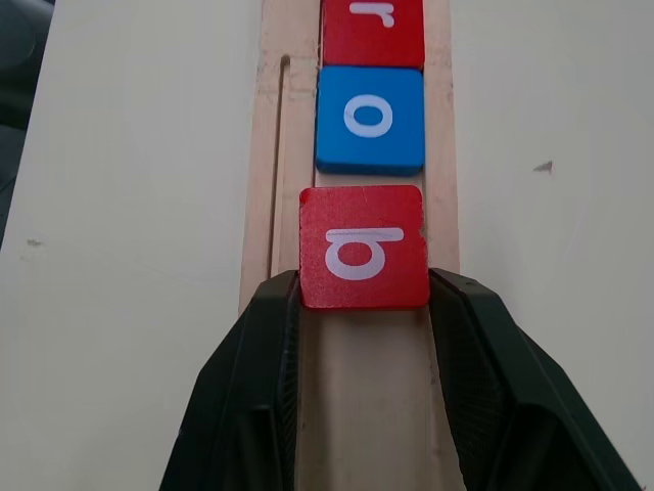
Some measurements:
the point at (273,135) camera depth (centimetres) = 12.8
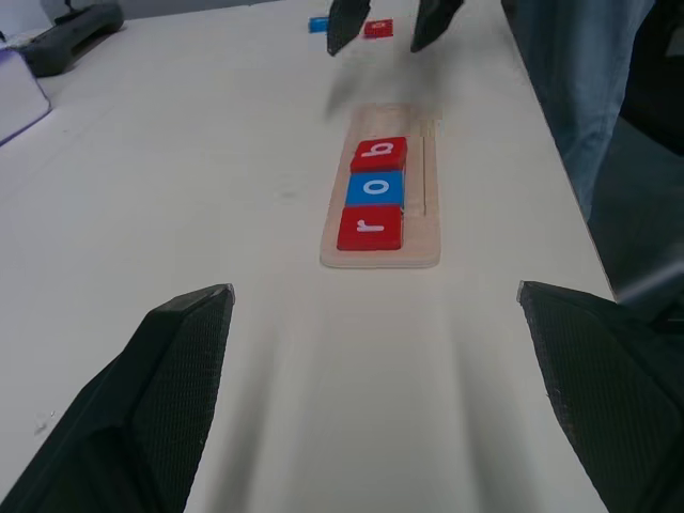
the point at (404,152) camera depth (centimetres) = 26.2
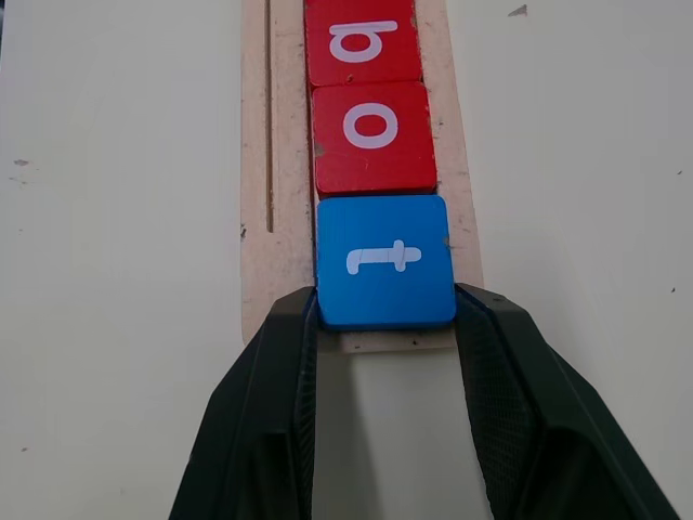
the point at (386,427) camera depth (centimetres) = 11.0
